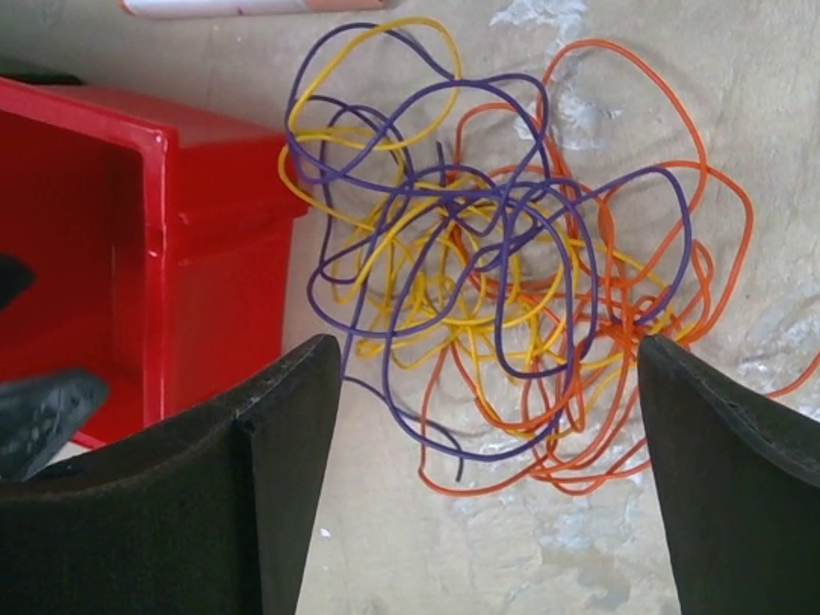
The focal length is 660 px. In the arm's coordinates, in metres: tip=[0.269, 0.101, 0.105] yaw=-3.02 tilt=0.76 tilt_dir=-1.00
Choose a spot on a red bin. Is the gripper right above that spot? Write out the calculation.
Red bin: at (102, 180)
Spot straight below the gripper: (585, 274)
Offset right in the picture ≈ -0.223 m
Offset up in the picture ≈ 0.027 m
Picture right, in the arm's axes = (cos(yaw), sin(yaw)) = (cos(-3.02), sin(-3.02)) = (-0.993, -0.121)
Picture up, in the arm's axes = (-sin(yaw), cos(yaw)) = (0.121, -0.993)
Move = offset right × picture right + offset up × picture up = -0.223 × (-0.993, -0.121) + 0.027 × (0.121, -0.993) = (0.225, 0.000) m
Target = tip + move = (0.269, 0.101) + (0.225, 0.000) = (0.494, 0.101) m
Length of the move = √(0.225² + 0.000²) = 0.225 m
Lined up (within 0.02 m)? 0.225 ≥ 0.02, so no
